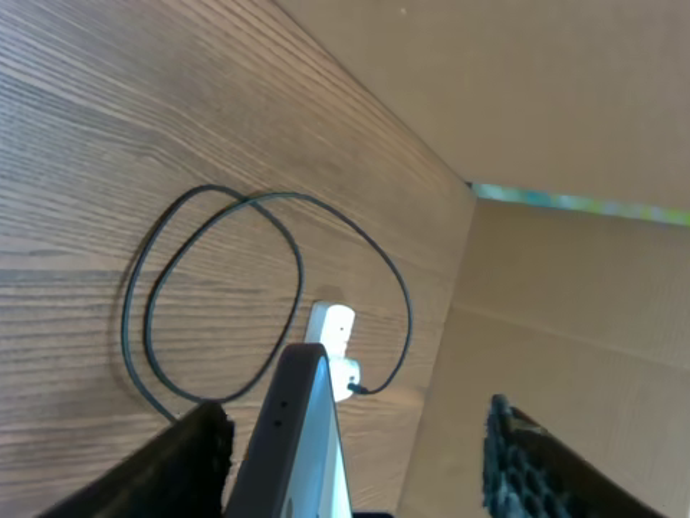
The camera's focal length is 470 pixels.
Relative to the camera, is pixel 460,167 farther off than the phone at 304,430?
yes
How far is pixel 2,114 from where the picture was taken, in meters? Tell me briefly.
The camera sees pixel 2,114 at a depth of 0.283 meters.
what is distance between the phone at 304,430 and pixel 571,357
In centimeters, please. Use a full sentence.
In the real scene, the phone at 304,430 and pixel 571,357 are separated by 78.0 centimeters, point to point.
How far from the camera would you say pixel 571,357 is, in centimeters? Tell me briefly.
Pixel 571,357 has a depth from the camera of 75.2 centimeters.
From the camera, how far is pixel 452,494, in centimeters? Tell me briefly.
The distance between the lens and pixel 452,494 is 81.6 centimeters.
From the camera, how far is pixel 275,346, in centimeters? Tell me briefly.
The z-distance from the camera to pixel 275,346 is 51.3 centimeters.
